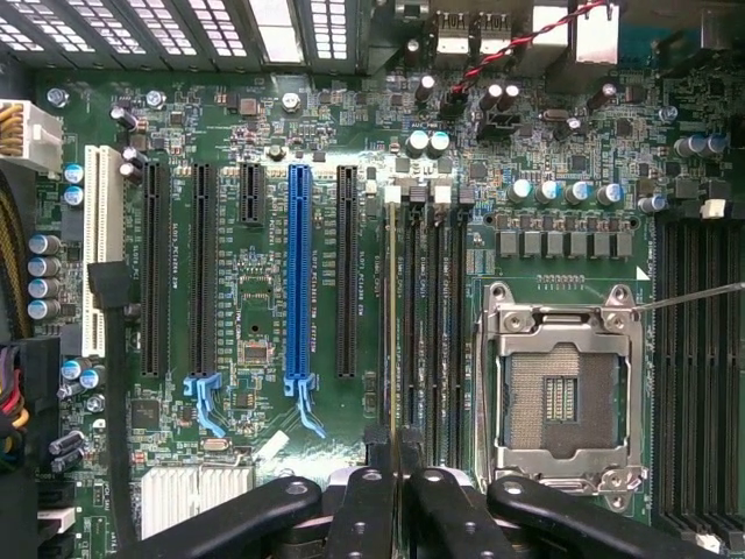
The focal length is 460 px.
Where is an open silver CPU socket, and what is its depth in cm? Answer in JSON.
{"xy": [563, 395], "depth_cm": 20.2}
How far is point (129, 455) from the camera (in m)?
0.197
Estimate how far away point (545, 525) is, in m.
0.088
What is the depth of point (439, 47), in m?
0.188
